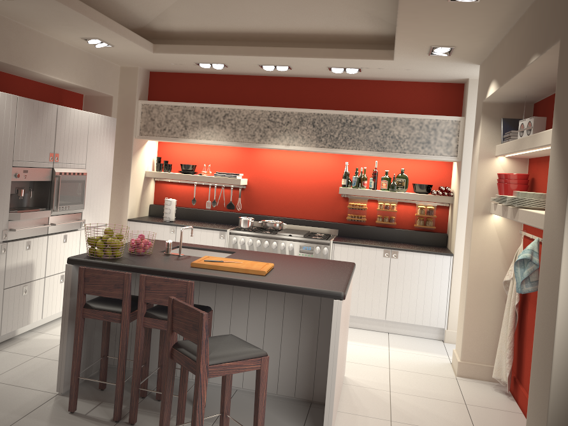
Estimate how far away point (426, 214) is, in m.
7.118
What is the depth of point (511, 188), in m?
4.949
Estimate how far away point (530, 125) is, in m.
4.357
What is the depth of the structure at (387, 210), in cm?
730.0
